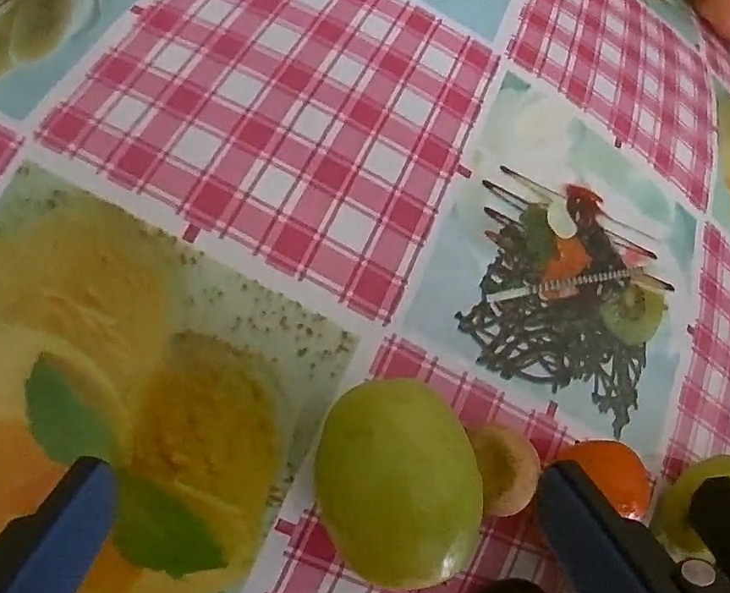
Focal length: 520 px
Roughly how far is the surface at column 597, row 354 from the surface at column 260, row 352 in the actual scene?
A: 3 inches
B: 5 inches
B
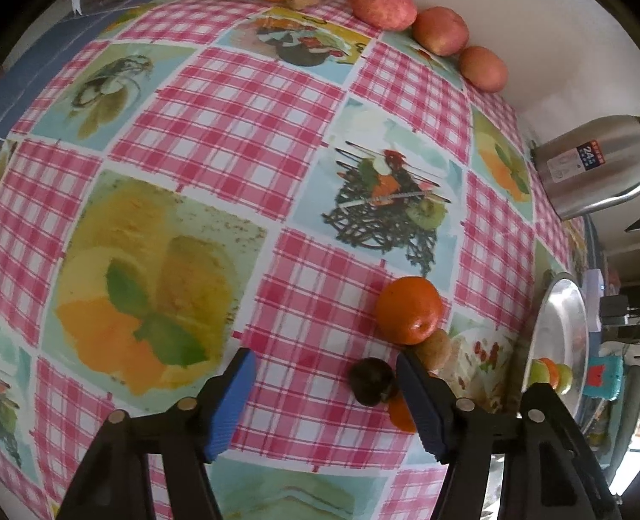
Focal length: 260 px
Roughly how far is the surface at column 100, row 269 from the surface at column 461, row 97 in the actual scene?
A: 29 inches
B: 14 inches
B
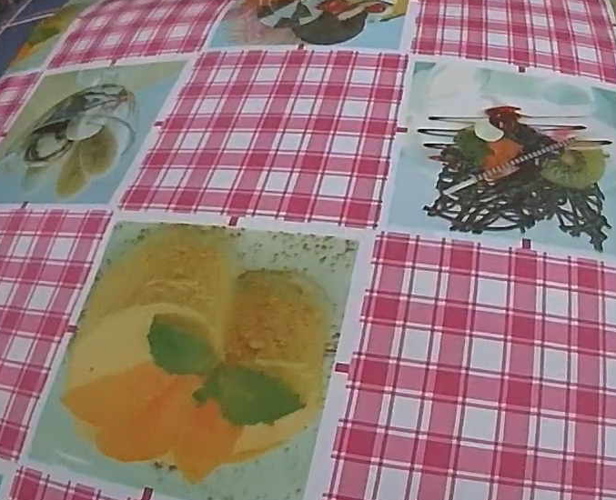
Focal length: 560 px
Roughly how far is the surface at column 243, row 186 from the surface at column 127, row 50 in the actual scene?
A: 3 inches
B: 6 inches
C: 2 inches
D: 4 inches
B
